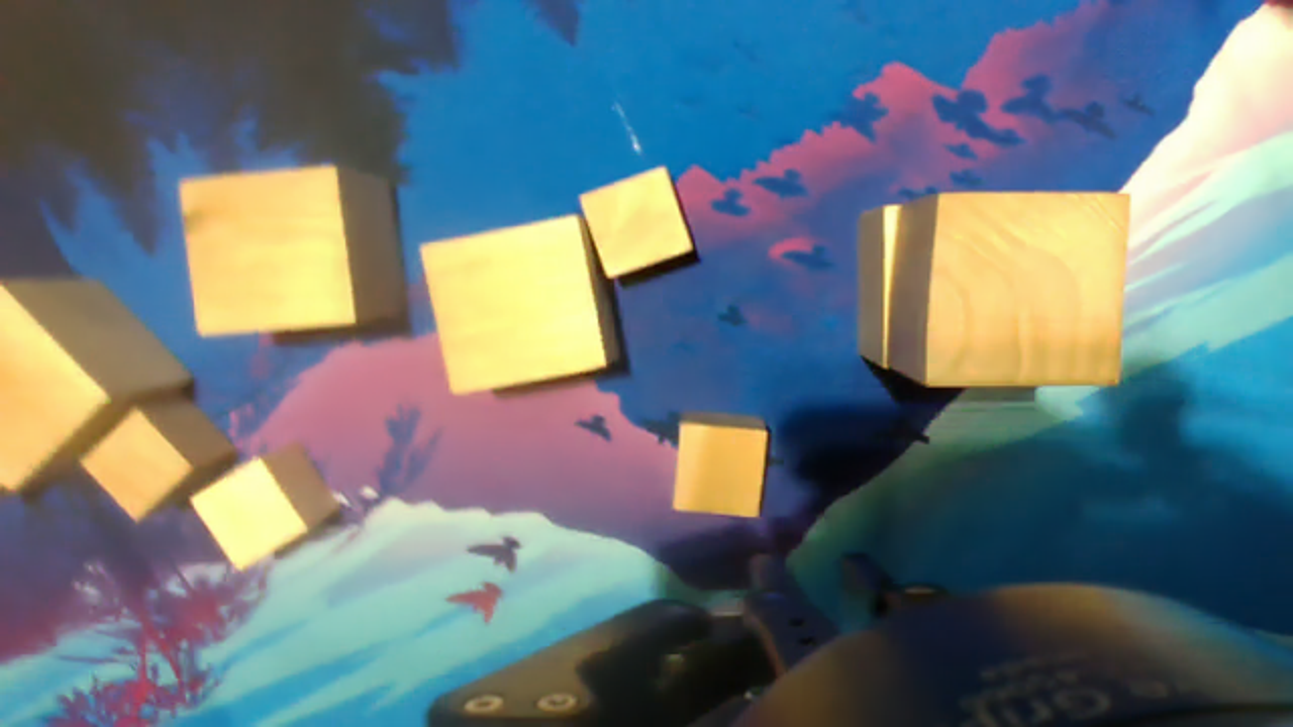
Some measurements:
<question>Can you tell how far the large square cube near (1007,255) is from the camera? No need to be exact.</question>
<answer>23 centimeters</answer>
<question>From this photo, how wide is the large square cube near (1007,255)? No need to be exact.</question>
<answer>6 centimeters</answer>
